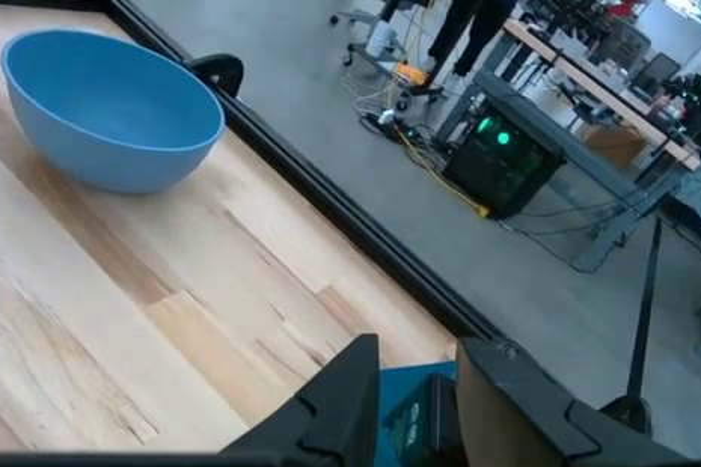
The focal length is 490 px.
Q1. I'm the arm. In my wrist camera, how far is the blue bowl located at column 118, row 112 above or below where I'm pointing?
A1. Up 3.9 cm.

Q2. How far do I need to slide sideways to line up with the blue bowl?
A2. Left 23.8 cm.

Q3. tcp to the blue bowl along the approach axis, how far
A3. About 35.9 cm.

